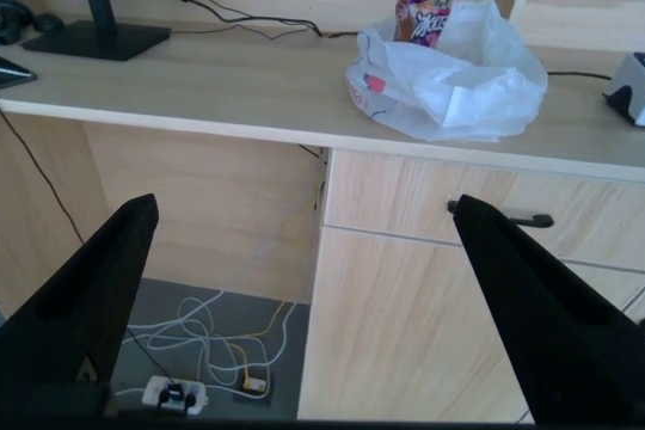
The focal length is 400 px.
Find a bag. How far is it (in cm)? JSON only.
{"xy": [448, 78], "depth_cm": 37.4}
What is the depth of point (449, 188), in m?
0.46
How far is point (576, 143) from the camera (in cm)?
43.8
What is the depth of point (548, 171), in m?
0.42
